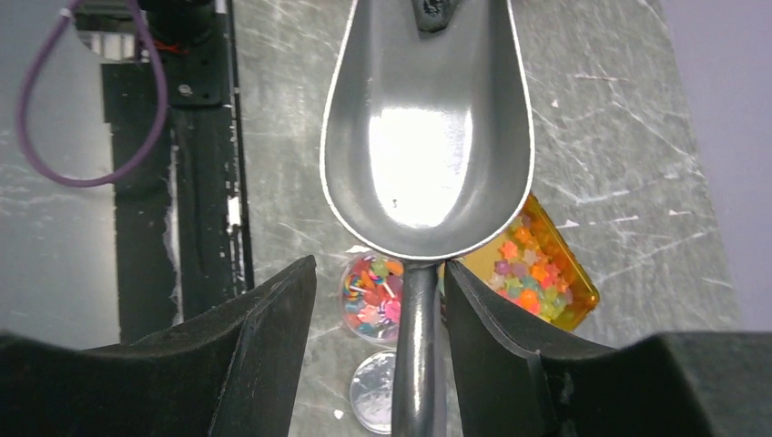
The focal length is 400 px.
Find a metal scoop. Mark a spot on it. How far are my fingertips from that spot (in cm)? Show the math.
Where the fingertips would meet: pixel (377, 266), depth ≈ 14.9 cm
Metal scoop: pixel (427, 157), depth ≈ 17.5 cm
Forward = object depth - fingertip depth = 17.5 - 14.9 = 2.6 cm
Right of the fingertips ≈ 2.1 cm
Down from the fingertips ≈ -4.5 cm
Total distance = √(forward² + right² + down²) = √(2.6² + 2.1² + (-4.5)²) = 5.6 cm
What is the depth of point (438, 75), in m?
0.179
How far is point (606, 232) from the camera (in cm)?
56.4
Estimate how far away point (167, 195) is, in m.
0.405
